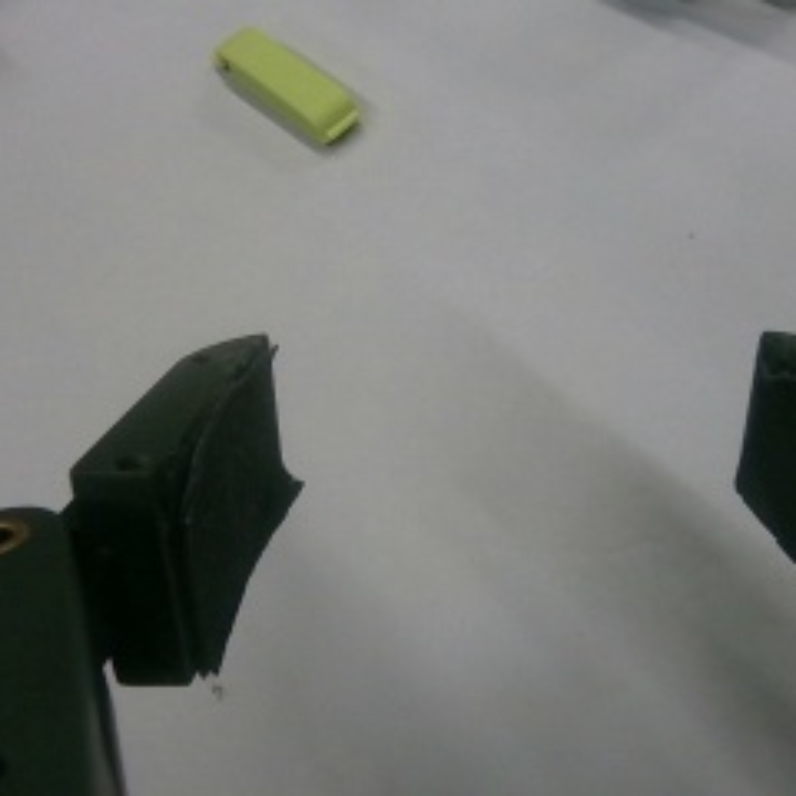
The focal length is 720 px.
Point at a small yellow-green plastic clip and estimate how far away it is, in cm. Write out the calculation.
Pixel: (286, 84)
Edge pixels: (269, 109), (303, 60)
Span in pixels = sqrt((303 - 269)**2 + (109 - 60)**2) = 60 px
True span ~ 1.6 cm
Depth = focal length * true span / span in pixels = 720 * 1.6 / 60 = 19.2 cm
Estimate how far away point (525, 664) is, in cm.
12.5
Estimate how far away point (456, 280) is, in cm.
16.7
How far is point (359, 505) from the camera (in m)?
0.147
